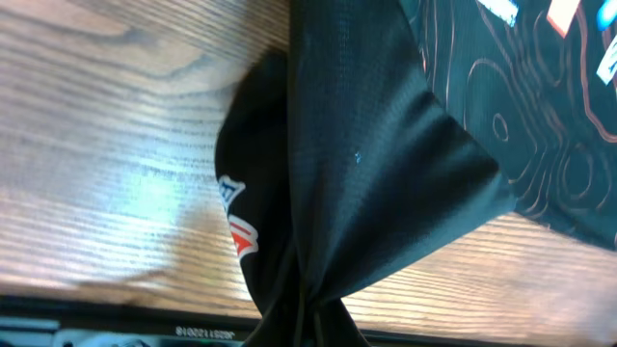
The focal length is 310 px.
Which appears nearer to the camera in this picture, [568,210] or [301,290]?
[301,290]

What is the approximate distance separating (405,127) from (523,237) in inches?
7.77

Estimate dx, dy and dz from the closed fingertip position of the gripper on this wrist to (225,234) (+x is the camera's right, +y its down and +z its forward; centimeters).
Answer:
(-6.3, 1.2, 14.2)

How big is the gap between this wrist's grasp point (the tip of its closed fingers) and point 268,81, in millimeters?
136

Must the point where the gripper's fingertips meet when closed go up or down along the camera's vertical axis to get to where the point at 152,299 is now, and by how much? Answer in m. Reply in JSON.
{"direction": "down", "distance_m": 0.067}

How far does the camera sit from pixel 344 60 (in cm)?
19.1

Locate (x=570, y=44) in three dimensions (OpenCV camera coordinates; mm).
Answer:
(196, -98, 233)

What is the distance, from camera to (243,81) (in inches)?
7.58

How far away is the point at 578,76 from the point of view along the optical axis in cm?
24.7

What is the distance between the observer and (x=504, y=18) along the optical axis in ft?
0.694

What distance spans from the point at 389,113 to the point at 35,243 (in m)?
0.257

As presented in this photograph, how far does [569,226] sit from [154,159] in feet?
1.286

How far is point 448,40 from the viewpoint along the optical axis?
0.209 meters

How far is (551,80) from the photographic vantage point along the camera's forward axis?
9.54 inches

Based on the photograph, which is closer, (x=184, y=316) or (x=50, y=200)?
(x=50, y=200)

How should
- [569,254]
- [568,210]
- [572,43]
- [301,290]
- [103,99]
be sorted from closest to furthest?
[301,290] < [103,99] < [572,43] < [568,210] < [569,254]

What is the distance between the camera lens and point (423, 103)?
8.85 inches

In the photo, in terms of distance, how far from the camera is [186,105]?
0.629 ft

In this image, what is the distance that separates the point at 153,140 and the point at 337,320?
0.580 ft

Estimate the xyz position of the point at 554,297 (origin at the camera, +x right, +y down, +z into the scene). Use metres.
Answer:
(0.295, 0.148, 0.373)

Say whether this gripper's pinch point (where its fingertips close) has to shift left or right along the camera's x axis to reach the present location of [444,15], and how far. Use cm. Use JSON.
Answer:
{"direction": "right", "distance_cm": 8.9}

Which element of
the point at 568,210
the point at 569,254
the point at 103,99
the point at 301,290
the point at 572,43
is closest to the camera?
the point at 301,290

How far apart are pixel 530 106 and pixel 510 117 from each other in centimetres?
1.8

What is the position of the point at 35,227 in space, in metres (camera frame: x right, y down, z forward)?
(-0.181, 0.035, 0.204)

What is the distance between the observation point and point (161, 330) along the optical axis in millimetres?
234

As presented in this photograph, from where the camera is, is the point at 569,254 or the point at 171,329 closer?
the point at 171,329

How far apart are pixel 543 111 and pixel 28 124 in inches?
14.16
